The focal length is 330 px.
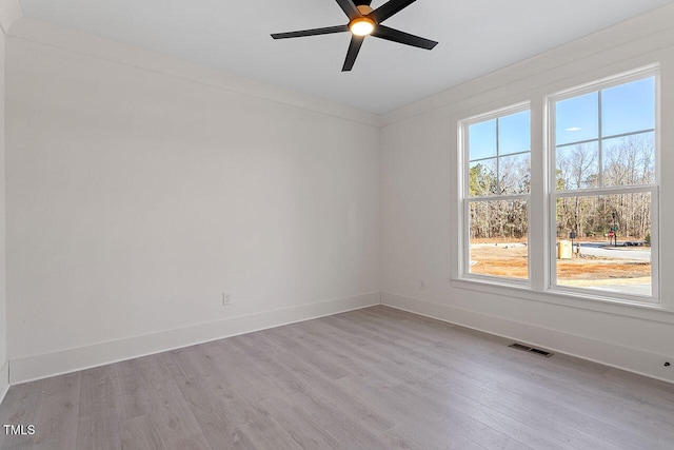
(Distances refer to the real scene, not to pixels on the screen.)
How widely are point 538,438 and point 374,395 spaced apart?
39.0 inches

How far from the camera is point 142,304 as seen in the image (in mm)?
3088

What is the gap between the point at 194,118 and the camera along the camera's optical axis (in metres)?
3.39

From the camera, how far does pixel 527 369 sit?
8.98 ft

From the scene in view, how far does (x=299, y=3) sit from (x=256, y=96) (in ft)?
4.91

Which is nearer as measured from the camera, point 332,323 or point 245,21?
point 245,21

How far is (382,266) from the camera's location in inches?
197

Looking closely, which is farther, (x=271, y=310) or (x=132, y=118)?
(x=271, y=310)

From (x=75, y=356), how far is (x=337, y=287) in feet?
9.27

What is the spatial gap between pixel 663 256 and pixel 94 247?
15.1ft

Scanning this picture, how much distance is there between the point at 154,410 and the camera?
217 cm

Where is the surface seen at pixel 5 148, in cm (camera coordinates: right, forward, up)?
(-251, 252, 58)

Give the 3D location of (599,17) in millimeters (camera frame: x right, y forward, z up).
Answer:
(2065, 2619, 1630)

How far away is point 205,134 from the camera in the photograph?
3453 mm

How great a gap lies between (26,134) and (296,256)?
8.84 feet

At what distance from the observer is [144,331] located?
122 inches

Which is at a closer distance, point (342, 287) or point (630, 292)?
point (630, 292)

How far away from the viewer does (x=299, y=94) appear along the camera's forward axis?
4.13 metres

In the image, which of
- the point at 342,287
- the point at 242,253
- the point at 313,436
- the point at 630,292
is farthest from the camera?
the point at 342,287

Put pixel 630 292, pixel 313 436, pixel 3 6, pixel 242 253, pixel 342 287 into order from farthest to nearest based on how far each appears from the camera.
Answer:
1. pixel 342 287
2. pixel 242 253
3. pixel 630 292
4. pixel 3 6
5. pixel 313 436

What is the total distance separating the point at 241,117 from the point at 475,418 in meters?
3.48

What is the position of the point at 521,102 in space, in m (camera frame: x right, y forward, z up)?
(1.90, 3.43, 1.26)

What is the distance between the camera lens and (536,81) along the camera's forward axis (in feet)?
10.8
